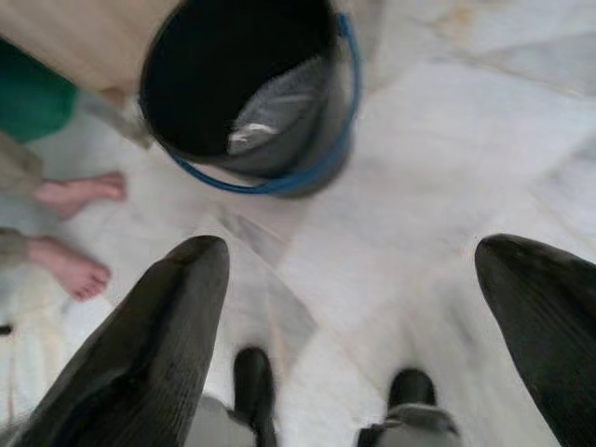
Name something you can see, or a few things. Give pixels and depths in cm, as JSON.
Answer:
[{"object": "bin", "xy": [251, 92], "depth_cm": 68.9}]

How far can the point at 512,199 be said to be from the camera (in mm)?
615

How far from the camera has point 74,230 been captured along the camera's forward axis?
0.889 meters

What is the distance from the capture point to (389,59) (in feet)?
2.346

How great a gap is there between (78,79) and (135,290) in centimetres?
94.1

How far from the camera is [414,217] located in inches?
25.57

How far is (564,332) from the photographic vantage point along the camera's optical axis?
67 millimetres

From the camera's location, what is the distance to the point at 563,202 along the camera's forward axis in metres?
0.596

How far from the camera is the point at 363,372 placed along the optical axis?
0.629m

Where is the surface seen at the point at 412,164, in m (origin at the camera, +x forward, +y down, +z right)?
(0.667, -0.098, 0.206)

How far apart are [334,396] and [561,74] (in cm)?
65.9

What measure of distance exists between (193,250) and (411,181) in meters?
0.624

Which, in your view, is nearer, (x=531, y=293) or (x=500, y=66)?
(x=531, y=293)

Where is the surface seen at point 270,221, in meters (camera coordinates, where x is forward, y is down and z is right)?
(0.724, 0.003, -0.047)

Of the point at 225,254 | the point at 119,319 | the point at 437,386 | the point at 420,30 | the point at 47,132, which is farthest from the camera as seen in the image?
the point at 47,132

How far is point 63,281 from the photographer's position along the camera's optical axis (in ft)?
2.727

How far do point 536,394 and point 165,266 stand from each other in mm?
82

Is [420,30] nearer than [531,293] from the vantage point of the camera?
No
